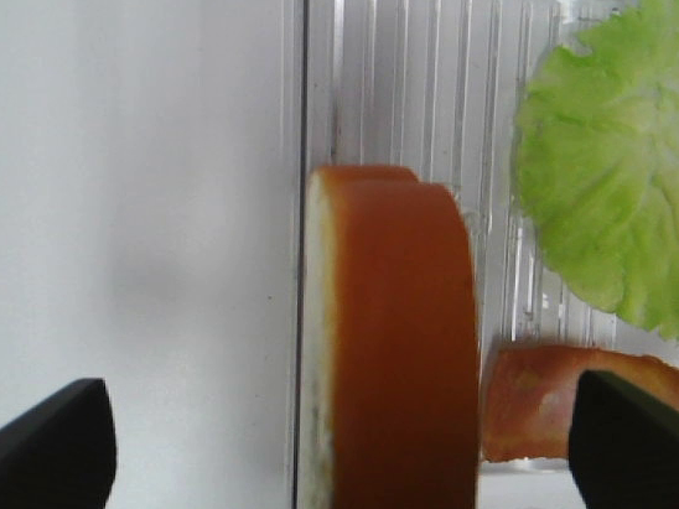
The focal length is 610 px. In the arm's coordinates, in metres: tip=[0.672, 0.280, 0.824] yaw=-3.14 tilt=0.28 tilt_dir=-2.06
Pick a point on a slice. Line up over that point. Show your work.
Slice: pixel (389, 427)
Where the gripper would land: (341, 418)
Offset right in the picture ≈ 0.000 m
Offset up in the picture ≈ 0.012 m
Picture right, in the arm's axes = (cos(yaw), sin(yaw)) = (cos(-3.14), sin(-3.14)) = (-1.000, -0.002)
Picture up, in the arm's axes = (-sin(yaw), cos(yaw)) = (0.002, -1.000)
Move = offset right × picture right + offset up × picture up = 0.000 × (-1.000, -0.002) + 0.012 × (0.002, -1.000) = (0.000, -0.012) m
Goal = tip + move = (0.672, 0.280) + (0.000, -0.012) = (0.672, 0.268) m
Length of the move = √(0.000² + (-0.012)²) = 0.012 m
Already lined up (within 0.02 m)? 0.012 < 0.02, so yes
